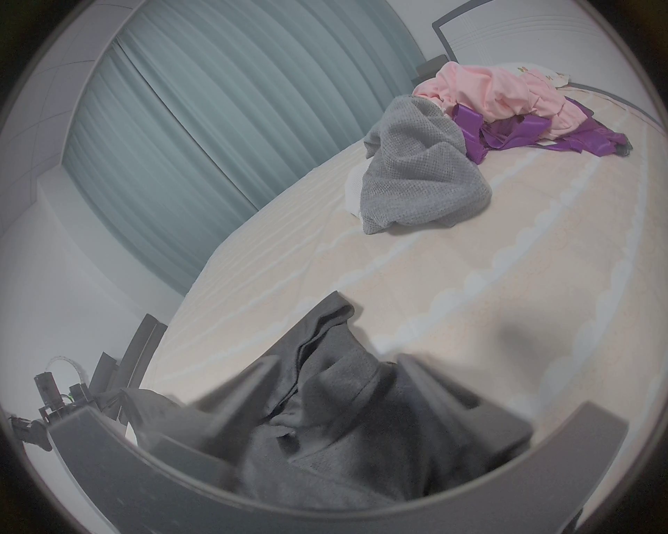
**Estimate how far from the lens the surface at 222,136 is.
A. 63.2 centimetres
B. 97.2 centimetres**
B

**For this image, determine the depth of the surface at 397,288.
A. 14.0 centimetres
B. 24.2 centimetres**
A

**How far is the surface at 349,213 from me, looking through this camera?
A. 65.8 centimetres
B. 27.4 centimetres
C. 42.5 centimetres**
B

**how far is the surface at 397,288 from the surface at 445,260 in real life
A. 4.5 centimetres
B. 12.7 centimetres
C. 7.5 centimetres
D. 21.4 centimetres**
A

**Compare the depth of the surface at 268,152 and the surface at 314,414; which is closer to the camera?
A. the surface at 268,152
B. the surface at 314,414**
B

**What's the depth of the surface at 445,260 in this frame?
A. 12.9 centimetres
B. 18.8 centimetres**
A

**6.7 centimetres — is the surface at 480,194 closer than that to the camera?
A. No
B. Yes**
A

**If I drew a straight line from the surface at 222,136 to the surface at 349,213, how long would it be?
A. 136.2 centimetres
B. 233.5 centimetres
C. 400.4 centimetres
D. 686.5 centimetres**
A

